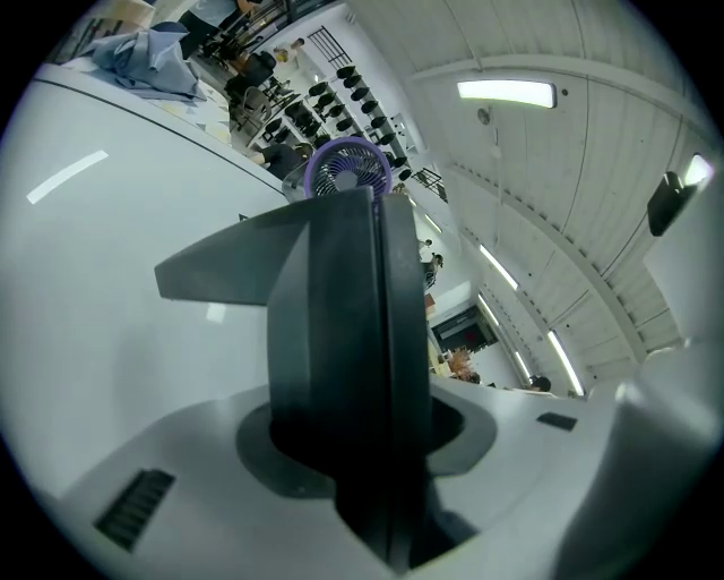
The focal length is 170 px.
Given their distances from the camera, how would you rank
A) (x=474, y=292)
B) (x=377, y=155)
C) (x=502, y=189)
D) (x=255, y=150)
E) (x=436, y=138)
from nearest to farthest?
(x=377, y=155) → (x=255, y=150) → (x=502, y=189) → (x=436, y=138) → (x=474, y=292)

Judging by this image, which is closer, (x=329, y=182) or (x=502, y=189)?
(x=329, y=182)

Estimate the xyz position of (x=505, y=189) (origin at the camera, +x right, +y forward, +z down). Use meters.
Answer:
(2.368, 2.107, -1.657)

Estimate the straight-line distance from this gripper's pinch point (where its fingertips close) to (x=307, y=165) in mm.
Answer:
328

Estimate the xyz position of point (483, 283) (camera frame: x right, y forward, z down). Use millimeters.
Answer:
(3661, 4538, -175)

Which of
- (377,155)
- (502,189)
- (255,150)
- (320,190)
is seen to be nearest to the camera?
(377,155)

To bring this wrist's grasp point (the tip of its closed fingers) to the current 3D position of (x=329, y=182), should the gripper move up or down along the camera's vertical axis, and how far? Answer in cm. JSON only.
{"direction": "up", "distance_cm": 24.0}

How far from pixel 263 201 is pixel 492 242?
4.558 metres

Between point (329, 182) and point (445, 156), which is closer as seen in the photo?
point (329, 182)

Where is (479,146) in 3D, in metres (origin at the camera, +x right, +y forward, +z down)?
(1.901, 1.972, -2.327)

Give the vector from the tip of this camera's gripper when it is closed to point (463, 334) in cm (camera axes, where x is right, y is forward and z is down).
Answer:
(321.0, 479.5, 138.8)

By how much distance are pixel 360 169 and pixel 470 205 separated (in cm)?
438.7

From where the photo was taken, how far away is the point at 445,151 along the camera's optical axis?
9.355 feet

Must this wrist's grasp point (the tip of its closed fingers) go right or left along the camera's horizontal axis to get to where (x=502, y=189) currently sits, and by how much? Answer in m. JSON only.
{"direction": "right", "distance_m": 2.324}

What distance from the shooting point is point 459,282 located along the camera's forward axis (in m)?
4.485

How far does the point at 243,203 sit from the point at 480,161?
368.0 centimetres

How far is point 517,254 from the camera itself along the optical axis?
259.4 centimetres

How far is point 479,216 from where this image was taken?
3.279 m

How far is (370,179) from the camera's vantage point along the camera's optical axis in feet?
0.849

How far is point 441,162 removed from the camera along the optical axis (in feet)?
9.980

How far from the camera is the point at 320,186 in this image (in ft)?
0.908

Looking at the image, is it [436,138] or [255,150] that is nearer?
[255,150]

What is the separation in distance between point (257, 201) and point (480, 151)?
3.532 metres

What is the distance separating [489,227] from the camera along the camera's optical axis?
3108 mm

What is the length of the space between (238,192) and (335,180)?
0.516 ft

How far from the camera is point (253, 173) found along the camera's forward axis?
0.221 m

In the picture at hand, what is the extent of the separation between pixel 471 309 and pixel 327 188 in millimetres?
5958
